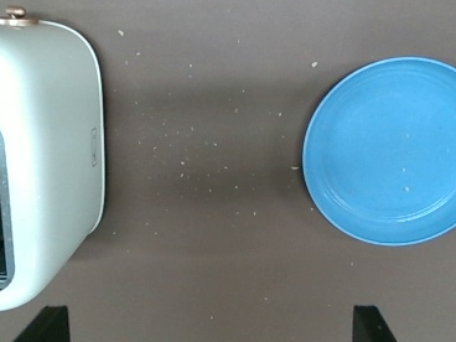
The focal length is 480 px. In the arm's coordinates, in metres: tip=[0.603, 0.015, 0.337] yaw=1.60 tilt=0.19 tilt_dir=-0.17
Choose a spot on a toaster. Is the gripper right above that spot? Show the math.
Toaster: pixel (6, 88)
Spot straight below the gripper: (244, 102)
Error right in the image ≈ -0.162 m
Error up in the image ≈ 0.047 m
Image right, in the arm's axes = (cos(yaw), sin(yaw)) = (cos(1.60), sin(1.60)) = (-0.029, 1.000)
Image up, in the arm's axes = (-sin(yaw), cos(yaw)) = (-1.000, -0.029)
Move = error right × image right + error up × image up = -0.162 × (-0.029, 1.000) + 0.047 × (-1.000, -0.029) = (-0.042, -0.163) m
New position = tip + move = (0.603, 0.015) + (-0.042, -0.163) = (0.561, -0.148) m
Distance to move = √((-0.042)² + (-0.163)²) = 0.168 m
Lined up (within 0.02 m)? 0.168 ≥ 0.02, so no
